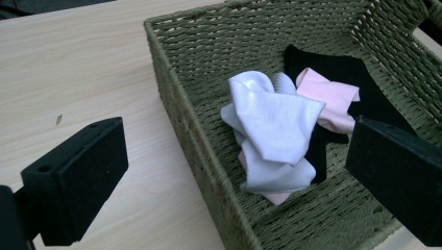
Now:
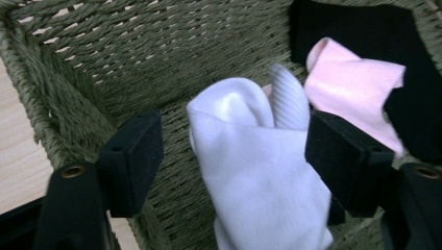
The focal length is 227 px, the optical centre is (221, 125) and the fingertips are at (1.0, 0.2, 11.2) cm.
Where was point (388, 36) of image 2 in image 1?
[348, 72]
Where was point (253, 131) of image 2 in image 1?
[264, 93]
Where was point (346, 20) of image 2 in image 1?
[320, 61]
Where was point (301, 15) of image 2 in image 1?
[291, 56]
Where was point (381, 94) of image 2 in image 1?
[345, 103]
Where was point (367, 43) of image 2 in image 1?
[334, 74]
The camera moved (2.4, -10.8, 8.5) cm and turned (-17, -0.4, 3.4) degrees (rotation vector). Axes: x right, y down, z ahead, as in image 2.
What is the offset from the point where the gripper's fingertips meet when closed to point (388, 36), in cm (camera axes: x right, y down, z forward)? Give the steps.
In image 1: (348, 72)
Lens distortion: small
With the camera's turn undone = (348, 72) rotated by (17, 0.4, -3.4) degrees = (361, -16)
Parallax in y = -16 - 36 = -52 px
Pixels from centre = -16 - 125 = -141 px
Depth = (focal length × move down - pixels from centre × move ahead) / parallax = (227 × (-10.8) - (-141) × 8.5) / (-52) = (-2451.6 - (-1198.5)) / (-52) = -1253.1 / (-52) = 24.1 cm
Right of the camera ≈ 18.0 cm
Down from the camera ≈ -9.4 cm
Offset = (right, down, depth) - fingertips = (18.0, -9.4, 24.1) - (1.0, 0.2, 11.2) = (17.0, -9.6, 12.9) cm
Is that point where the fingertips would close? no
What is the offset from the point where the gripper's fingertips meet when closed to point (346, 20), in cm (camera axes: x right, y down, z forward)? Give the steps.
In image 1: (320, 61)
Lens distortion: small
With the camera's turn undone = (320, 61) rotated by (17, 0.4, -3.4) degrees = (330, -29)
Parallax in y = -29 - 20 = -49 px
Pixels from centre = -29 - 125 = -154 px
Depth = (focal length × move down - pixels from centre × move ahead) / parallax = (227 × (-10.8) - (-154) × 8.5) / (-49) = (-2451.6 - (-1309)) / (-49) = -1142.6 / (-49) = 23.3 cm
Right of the camera ≈ 13.0 cm
Down from the camera ≈ -10.9 cm
Offset = (right, down, depth) - fingertips = (13.0, -10.9, 23.3) - (1.0, 0.2, 11.2) = (12.0, -11.1, 12.1) cm
Is that point where the fingertips would close? no
